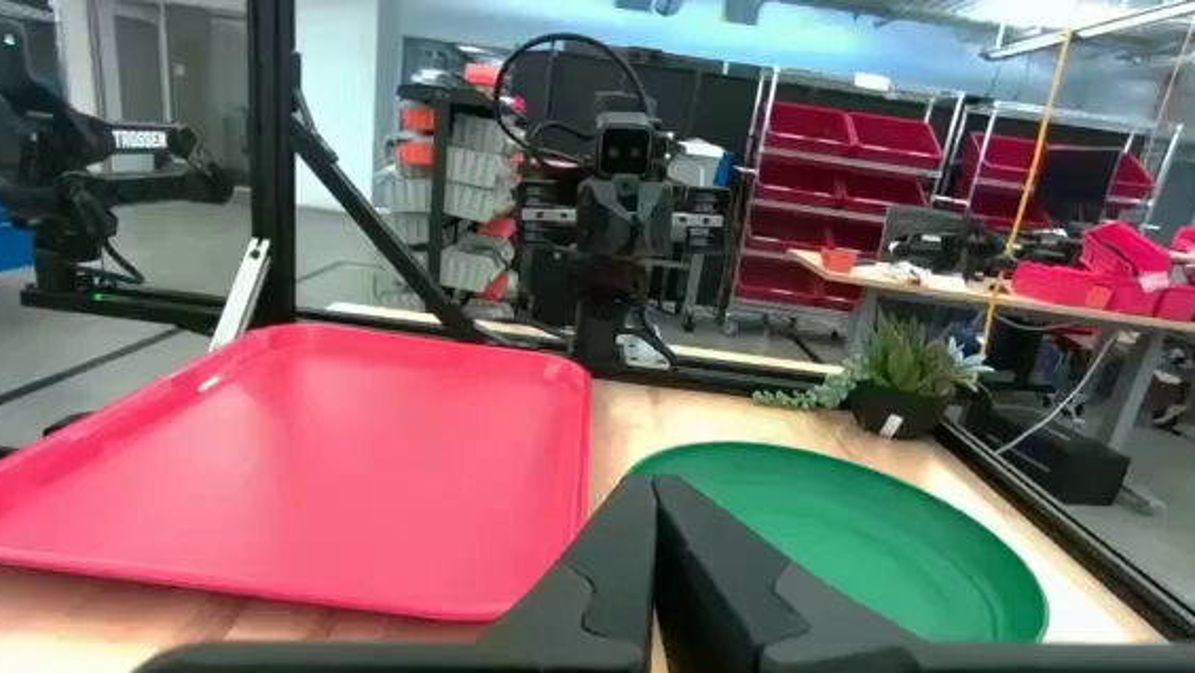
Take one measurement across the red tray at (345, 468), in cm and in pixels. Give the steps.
Actual span ≈ 35.1 cm
Edges: (61, 431), (585, 498)
Span in the image = √((585 − 61)² + (498 − 431)²) = 528 px
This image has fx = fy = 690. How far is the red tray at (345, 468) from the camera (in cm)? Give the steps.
Distance = focal length × actual span ÷ span in the image = 690 × 35.1 ÷ 528 = 45.9 cm
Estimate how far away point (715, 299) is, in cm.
446.1
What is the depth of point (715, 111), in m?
4.094
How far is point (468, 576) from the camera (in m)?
0.385
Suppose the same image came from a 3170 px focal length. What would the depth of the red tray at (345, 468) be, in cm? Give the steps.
Distance = focal length × actual span ÷ span in the image = 3170 × 35.1 ÷ 528 = 210.7 cm
